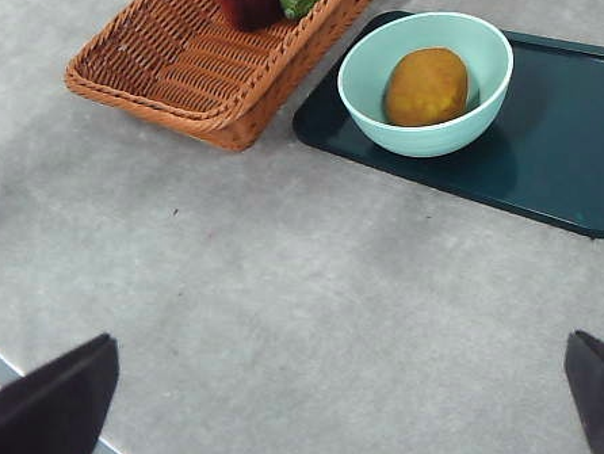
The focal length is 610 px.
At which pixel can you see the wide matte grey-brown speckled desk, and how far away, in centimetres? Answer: x=305, y=331, 38.7 cm
